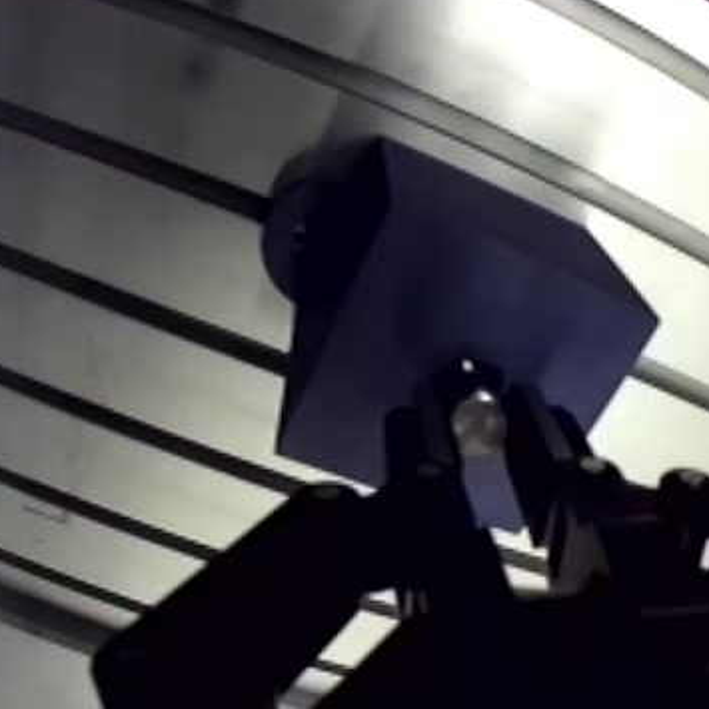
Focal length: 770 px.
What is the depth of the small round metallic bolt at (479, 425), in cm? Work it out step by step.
Actual size: about 1.5 cm
Edges: (479, 390), (479, 456)
Apparent size = 456 - 390 = 66 px
Depth = focal length * actual size / apparent size = 770 * 1.5 / 66 = 17.5 cm
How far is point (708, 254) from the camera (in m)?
0.250
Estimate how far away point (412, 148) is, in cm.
23.0
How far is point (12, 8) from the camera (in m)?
0.210
